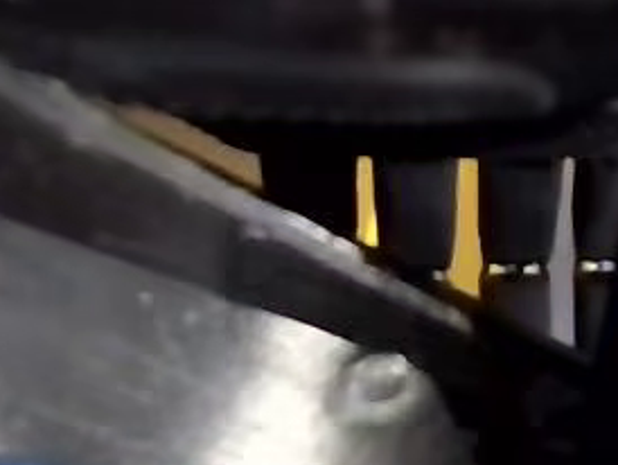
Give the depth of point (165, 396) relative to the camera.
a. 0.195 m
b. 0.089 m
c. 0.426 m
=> b.
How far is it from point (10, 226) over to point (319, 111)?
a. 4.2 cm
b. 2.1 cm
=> a.
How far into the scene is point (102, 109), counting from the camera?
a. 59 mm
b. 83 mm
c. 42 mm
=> b.
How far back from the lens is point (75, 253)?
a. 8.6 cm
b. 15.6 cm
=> a.
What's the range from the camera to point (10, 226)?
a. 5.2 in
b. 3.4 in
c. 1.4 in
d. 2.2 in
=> b.
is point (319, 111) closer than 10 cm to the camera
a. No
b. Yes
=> b.
